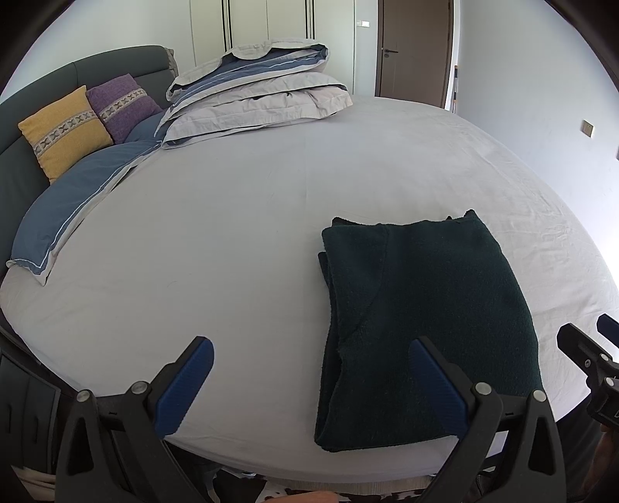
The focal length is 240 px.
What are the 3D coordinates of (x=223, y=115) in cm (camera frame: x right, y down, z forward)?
(-29.3, -51.1, 63.9)

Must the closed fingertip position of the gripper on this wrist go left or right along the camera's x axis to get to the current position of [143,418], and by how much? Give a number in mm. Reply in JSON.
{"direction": "left", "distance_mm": 53}

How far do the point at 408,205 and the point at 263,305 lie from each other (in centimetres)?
28.1

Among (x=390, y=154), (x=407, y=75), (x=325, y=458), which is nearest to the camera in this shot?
(x=325, y=458)

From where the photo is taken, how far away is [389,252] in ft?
0.88

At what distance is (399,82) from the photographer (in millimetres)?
1956

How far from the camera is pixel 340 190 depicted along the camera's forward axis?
1.294 feet

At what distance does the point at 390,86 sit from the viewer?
2011 mm

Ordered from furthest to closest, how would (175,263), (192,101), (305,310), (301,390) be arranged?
(192,101), (175,263), (305,310), (301,390)

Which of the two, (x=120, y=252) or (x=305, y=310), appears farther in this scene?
(x=120, y=252)

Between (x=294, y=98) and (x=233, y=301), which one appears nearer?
(x=233, y=301)

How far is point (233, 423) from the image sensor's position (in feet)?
0.57

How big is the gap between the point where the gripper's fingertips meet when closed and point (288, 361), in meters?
0.10

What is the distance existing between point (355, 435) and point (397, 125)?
87.4cm

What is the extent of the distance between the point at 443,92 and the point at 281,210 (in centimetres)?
297.7

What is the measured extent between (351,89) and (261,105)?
213.7cm

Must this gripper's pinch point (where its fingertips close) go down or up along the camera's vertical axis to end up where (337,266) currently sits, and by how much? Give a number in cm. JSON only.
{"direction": "up", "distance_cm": 3.5}

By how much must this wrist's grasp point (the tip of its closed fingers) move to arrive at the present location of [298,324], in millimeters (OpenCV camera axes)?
(-12, 24, 108)

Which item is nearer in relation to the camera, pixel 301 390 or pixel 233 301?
pixel 301 390

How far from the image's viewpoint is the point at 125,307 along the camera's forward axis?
0.26m

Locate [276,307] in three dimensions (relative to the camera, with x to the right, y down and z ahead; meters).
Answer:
(-0.036, 0.044, 0.253)

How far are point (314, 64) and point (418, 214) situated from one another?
2.223 feet

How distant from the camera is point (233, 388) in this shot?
0.643 feet

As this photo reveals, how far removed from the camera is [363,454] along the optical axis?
150 millimetres

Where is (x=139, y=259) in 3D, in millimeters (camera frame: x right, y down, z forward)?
(-280, -12, 313)

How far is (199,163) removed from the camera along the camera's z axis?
20.89 inches

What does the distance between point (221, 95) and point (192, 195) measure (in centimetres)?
50.4
